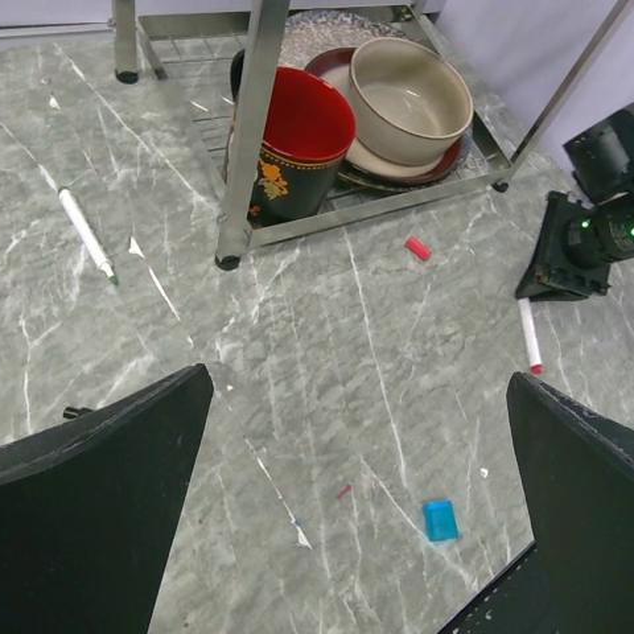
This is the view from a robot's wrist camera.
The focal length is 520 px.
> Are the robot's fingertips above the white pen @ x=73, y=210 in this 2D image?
Nope.
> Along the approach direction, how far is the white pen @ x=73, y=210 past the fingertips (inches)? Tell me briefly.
Approximately 11.3 inches.
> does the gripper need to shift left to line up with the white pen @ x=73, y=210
Yep
